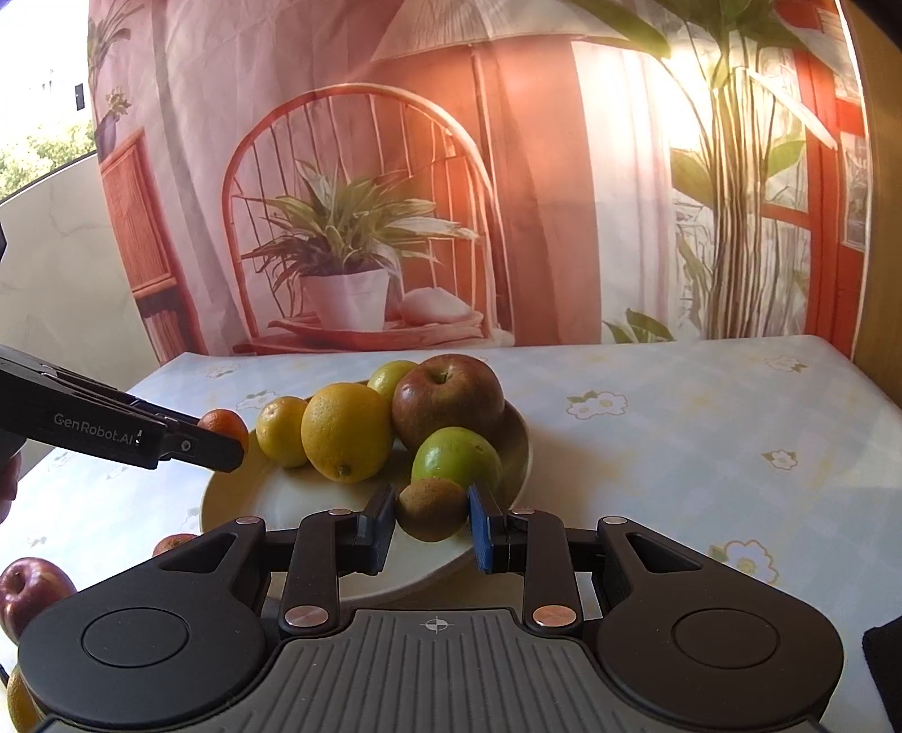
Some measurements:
With the gripper opened to 40 millimeters, will the small lemon at [345, 426] fit between the fingers? (yes/no) -> no
What's the 3D distance the small lemon at [345, 426] to the red apple at [452, 390], in millimetres? Just the number. -> 60
which of the small lemon at [345, 426] and the green fruit at [461, 456] does the camera see from farther away -> small lemon
What's the depth of the orange at [217, 418] in this frame, in millimetres? Just the number. -> 208
